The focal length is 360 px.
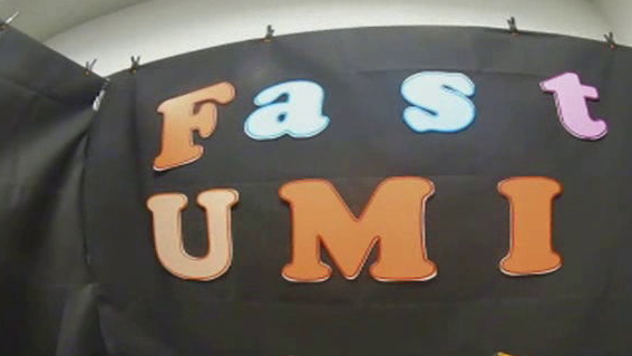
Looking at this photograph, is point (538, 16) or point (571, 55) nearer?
point (571, 55)

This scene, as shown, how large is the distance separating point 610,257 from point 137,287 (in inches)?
57.34

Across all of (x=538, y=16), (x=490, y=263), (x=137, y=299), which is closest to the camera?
(x=490, y=263)

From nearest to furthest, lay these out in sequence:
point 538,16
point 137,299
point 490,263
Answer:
1. point 490,263
2. point 137,299
3. point 538,16

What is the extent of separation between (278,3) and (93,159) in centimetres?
116.9

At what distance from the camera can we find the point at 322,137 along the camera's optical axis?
1012 millimetres

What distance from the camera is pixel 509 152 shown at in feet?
2.869

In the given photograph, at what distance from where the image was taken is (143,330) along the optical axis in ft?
3.387

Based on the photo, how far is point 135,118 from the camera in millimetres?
1212

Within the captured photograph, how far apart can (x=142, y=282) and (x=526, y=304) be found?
1170 mm

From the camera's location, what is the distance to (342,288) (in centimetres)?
90.1

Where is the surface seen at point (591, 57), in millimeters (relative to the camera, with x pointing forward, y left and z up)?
(894, -860, 519)

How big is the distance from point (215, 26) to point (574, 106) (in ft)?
5.325

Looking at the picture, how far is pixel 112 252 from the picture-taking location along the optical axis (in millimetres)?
1107

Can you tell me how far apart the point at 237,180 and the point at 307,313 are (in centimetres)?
46.8

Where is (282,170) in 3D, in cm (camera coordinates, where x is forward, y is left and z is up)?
(101.8, 9.5, 2.7)

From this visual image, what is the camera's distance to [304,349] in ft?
2.907

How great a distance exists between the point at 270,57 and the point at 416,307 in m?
0.967

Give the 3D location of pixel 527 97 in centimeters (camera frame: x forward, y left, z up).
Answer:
(90.1, -58.5, 29.2)

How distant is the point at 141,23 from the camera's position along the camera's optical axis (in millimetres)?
1787

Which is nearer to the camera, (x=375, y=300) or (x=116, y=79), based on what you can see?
(x=375, y=300)

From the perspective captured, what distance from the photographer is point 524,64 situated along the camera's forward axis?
3.060 feet

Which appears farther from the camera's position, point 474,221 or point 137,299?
point 137,299
